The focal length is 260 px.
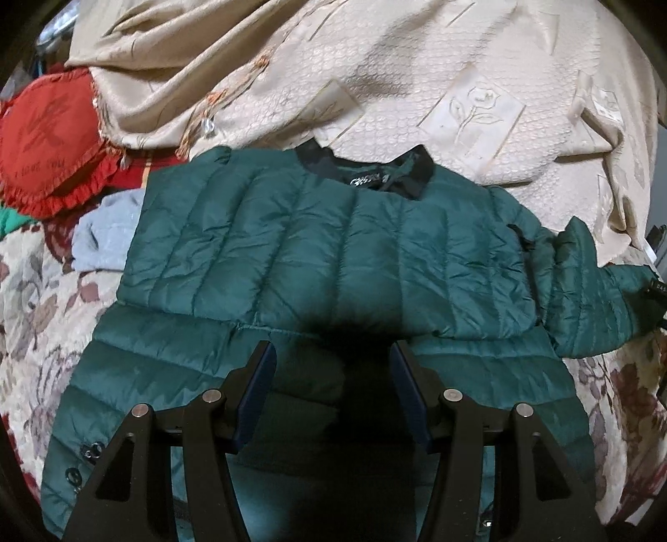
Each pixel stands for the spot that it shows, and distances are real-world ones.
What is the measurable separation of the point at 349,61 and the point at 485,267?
285mm

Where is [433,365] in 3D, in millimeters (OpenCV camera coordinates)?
(70, 60, 163)

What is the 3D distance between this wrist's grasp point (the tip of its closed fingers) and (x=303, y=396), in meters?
0.04

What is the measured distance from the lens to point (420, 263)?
21.1cm

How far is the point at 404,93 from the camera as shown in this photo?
0.29m

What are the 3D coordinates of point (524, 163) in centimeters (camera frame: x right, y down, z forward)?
(27.6, -16.9, 26.7)

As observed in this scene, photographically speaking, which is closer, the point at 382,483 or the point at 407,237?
the point at 382,483

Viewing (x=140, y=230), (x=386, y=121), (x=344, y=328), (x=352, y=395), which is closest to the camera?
(x=352, y=395)

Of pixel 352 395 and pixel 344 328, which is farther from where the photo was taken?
pixel 344 328

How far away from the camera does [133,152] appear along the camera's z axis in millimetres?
297

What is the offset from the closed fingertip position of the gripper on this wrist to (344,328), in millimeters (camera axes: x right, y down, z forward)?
(7, -3, 36)

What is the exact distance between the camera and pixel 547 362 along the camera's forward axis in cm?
16.5

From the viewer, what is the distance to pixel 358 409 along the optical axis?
0.14 metres

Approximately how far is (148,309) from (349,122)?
32.3 centimetres

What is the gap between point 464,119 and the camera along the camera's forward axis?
0.28 meters

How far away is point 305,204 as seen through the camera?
0.710 feet

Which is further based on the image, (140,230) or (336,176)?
(336,176)

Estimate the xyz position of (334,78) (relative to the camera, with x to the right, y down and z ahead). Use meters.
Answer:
(0.001, -0.243, 0.240)

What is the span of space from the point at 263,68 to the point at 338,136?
0.500ft

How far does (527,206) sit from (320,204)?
1.124 ft

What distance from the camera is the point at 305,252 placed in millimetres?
192

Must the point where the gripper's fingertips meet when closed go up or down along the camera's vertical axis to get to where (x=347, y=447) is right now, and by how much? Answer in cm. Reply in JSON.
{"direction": "down", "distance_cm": 5.7}

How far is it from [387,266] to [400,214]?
6.3 cm

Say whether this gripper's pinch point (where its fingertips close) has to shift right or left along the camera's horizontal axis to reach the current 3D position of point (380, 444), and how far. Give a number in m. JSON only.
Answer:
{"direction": "right", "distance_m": 0.027}

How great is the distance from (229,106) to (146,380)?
0.34 metres

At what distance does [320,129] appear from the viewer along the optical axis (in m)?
0.30

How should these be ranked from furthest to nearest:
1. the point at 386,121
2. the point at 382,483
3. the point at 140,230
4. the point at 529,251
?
the point at 386,121 > the point at 529,251 > the point at 140,230 > the point at 382,483
